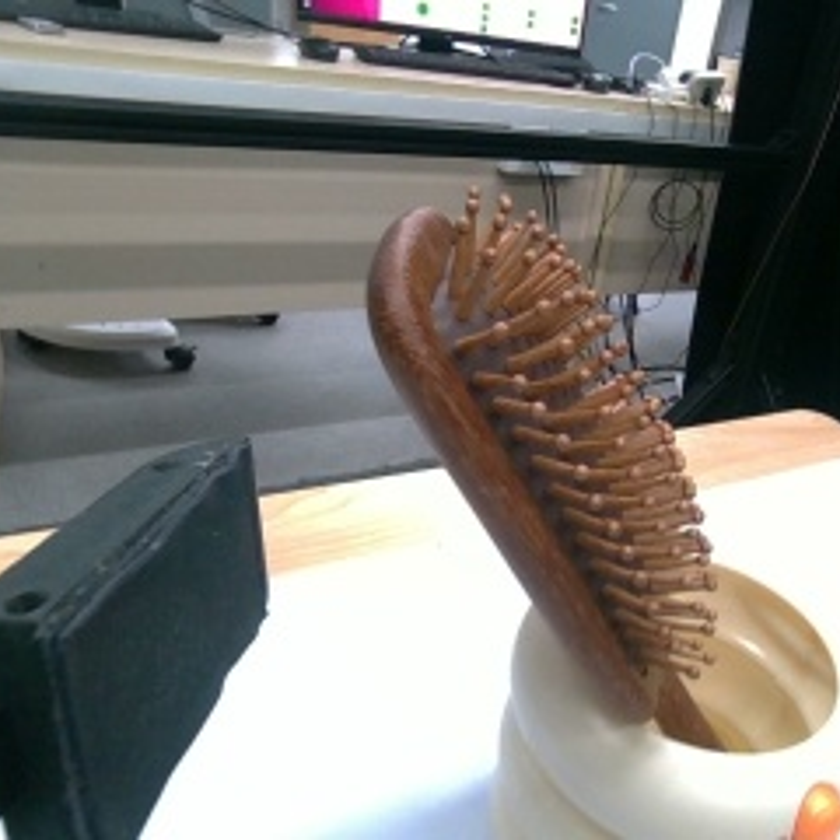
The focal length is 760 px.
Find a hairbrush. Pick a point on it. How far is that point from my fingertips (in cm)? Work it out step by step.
Where the fingertips would meet: at (594, 470), depth ≈ 11.4 cm
Hairbrush: at (547, 428), depth ≈ 14.5 cm
Ahead = object depth − fingertip depth = 14.5 − 11.4 = 3.1 cm
Right of the fingertips ≈ -0.6 cm
Down from the fingertips ≈ -0.6 cm
Straight-line distance = √(ahead² + right² + down²) = √(3.1² + (-0.6)² + (-0.6)²) = 3.2 cm
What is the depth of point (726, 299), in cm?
147.6
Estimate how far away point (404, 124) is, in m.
1.00
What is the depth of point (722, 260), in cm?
144.3
